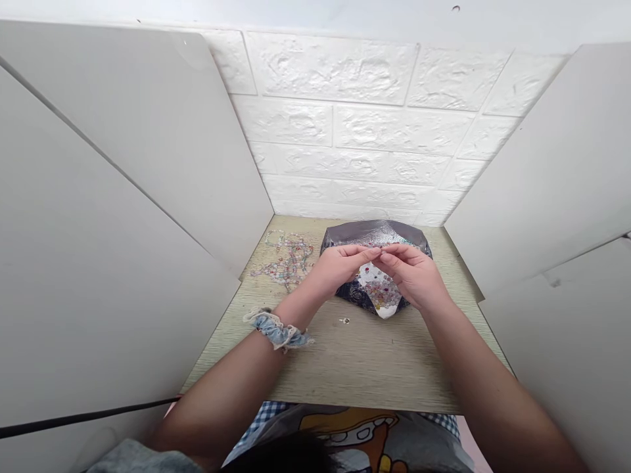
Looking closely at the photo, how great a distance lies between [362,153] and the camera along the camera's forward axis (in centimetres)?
34.1

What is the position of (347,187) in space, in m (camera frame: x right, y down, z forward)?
(0.064, -0.128, 0.409)

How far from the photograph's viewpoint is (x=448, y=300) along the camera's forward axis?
0.728 ft

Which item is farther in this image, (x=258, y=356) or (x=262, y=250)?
(x=262, y=250)

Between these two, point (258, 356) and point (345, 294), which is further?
point (345, 294)

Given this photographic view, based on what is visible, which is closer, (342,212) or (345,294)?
(345,294)

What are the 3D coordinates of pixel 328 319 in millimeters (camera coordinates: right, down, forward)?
(20, 164, 312)

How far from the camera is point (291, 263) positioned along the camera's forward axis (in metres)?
0.392

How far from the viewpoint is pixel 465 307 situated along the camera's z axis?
12.34 inches

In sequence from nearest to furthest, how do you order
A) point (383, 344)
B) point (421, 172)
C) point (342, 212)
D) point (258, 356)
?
point (258, 356)
point (383, 344)
point (421, 172)
point (342, 212)

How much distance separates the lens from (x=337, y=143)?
1.092 ft

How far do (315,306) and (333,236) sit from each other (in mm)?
215

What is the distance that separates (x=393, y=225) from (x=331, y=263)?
21.3 centimetres

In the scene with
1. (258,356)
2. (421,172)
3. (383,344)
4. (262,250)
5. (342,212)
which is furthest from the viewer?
(342,212)

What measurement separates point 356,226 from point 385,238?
0.069 meters

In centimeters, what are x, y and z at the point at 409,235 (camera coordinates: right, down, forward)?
(19.7, -0.4, 41.9)

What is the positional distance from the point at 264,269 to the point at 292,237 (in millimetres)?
104

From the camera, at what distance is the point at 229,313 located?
1.091ft

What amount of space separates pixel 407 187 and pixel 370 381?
0.400 m

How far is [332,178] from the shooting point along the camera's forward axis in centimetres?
39.7

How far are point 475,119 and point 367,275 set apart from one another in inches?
13.70

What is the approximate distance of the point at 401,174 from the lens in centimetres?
35.7

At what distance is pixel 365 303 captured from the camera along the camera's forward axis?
12.08 inches
